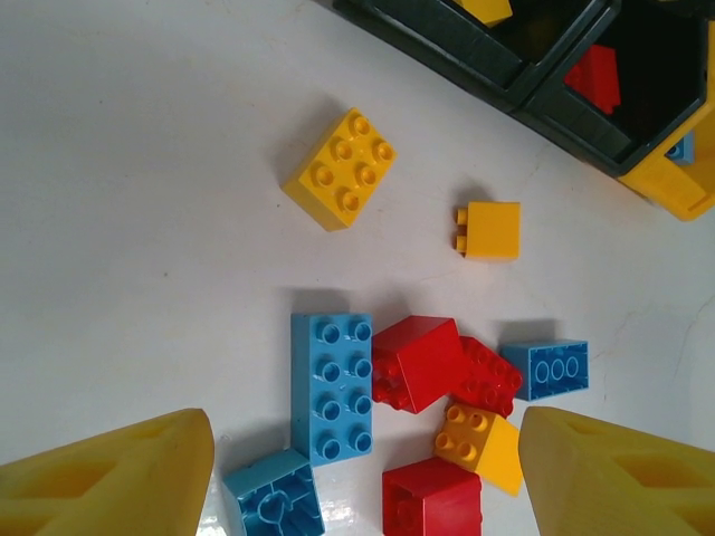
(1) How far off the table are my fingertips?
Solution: The drop is 10.6 cm.
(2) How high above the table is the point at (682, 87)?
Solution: It's 6.8 cm up.
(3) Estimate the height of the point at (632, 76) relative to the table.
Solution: It's 3.7 cm up.
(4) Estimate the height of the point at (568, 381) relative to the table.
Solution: Its height is 1.8 cm.
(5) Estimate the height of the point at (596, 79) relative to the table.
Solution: It's 3.4 cm up.
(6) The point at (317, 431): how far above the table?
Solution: It's 1.9 cm up.
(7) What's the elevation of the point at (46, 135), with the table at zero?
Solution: Its height is 0.0 cm.
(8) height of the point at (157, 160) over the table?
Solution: It's 0.0 cm up.
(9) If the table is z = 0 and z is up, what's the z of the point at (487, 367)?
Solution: Its height is 1.9 cm.
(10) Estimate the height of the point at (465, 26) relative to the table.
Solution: Its height is 4.2 cm.
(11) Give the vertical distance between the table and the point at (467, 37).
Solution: It's 4.0 cm up.
